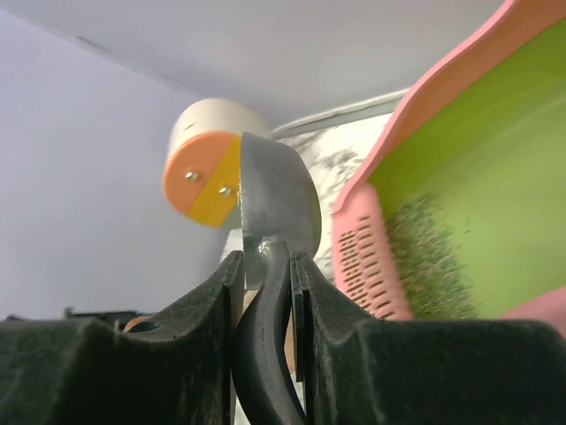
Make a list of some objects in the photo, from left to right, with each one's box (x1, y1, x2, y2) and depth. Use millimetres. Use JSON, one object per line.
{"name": "white orange cylindrical container", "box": [163, 98, 270, 229], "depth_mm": 685}
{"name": "pink plastic basket", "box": [333, 0, 566, 320], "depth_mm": 390}

